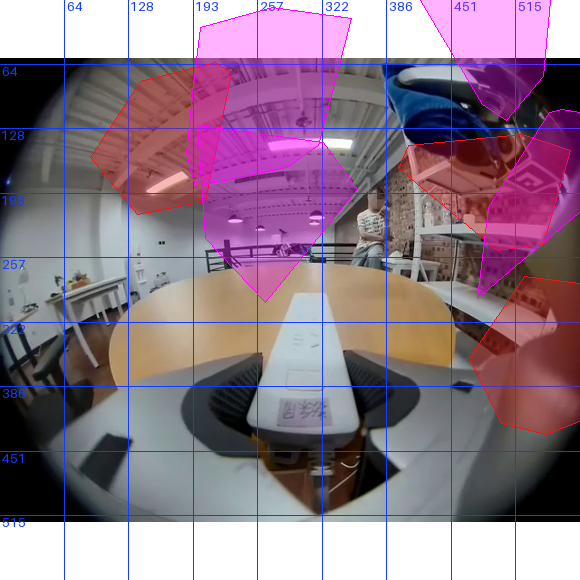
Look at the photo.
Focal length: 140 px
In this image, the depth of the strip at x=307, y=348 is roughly 0.10 m.
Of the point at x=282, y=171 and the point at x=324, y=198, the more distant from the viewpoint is the point at x=324, y=198.
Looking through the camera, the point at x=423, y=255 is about 1.40 m away.
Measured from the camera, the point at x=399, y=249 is 1.95 m away.
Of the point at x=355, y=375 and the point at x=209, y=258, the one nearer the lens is the point at x=355, y=375.
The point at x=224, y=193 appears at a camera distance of 3.42 m.
